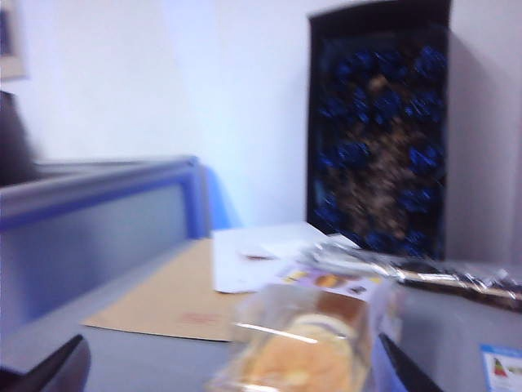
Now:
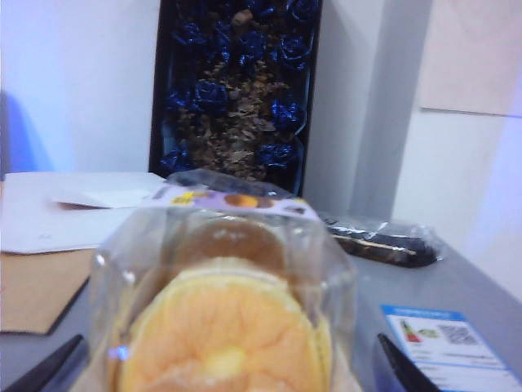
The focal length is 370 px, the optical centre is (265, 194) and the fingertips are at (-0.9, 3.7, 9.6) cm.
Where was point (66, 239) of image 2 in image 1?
[254, 283]
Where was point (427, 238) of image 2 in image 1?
out of view
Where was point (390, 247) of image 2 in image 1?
[507, 295]
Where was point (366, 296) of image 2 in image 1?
[473, 337]
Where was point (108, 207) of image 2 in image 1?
[278, 258]
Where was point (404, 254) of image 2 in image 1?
[518, 302]
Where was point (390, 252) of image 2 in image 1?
[506, 300]
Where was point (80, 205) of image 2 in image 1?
[260, 256]
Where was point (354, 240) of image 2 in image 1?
[473, 289]
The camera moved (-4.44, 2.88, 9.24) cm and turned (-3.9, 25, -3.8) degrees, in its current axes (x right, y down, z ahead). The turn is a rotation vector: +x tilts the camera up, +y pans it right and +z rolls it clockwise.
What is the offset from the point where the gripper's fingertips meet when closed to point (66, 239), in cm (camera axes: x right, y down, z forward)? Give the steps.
In image 1: (254, 283)
Lens distortion: small
With the camera's turn undone = (254, 283) rotated by (3.9, -25, 3.8) degrees = (74, 259)
Disparity in y = 259 - 239 = 20 px
Pixels from centre = 259 - 194 = 65 px
Depth = (focal length * move down - pixels from centre * move ahead) / disparity = (370 * 2.88 - 65 * 9.24) / 20 = (1065.6 - 600.6) / 20 = 465 / 20 = 23.2 cm
Right of the camera = (x - centre x) * depth / focal length = (66 - 265) * 23.2 / 370 = -12.5 cm
Down from the camera = (y - centre y) * depth / focal length = (239 - 194) * 23.2 / 370 = 2.8 cm
From the fingertips = (right, down, depth) - fingertips = (-12.5, 2.8, 23.2) - (-0.9, 3.7, 9.6) = (-11.6, -0.9, 13.6) cm
Would closing now pinch that exact spot? no
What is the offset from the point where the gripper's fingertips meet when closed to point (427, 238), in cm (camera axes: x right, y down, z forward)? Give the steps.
In image 1: out of view, so can't triangulate
Estimated depth ≈ 26.9 cm
Right of the camera = (x - centre x) * depth / focal length = (427 - 265) * 26.9 / 370 = 11.8 cm
Down from the camera = (y - centre y) * depth / focal length = (238 - 194) * 26.9 / 370 = 3.2 cm
From the fingertips = (right, down, depth) - fingertips = (11.8, 3.2, 26.9) - (-0.9, 3.7, 9.6) = (12.7, -0.5, 17.3) cm
Would closing now pinch that exact spot? no
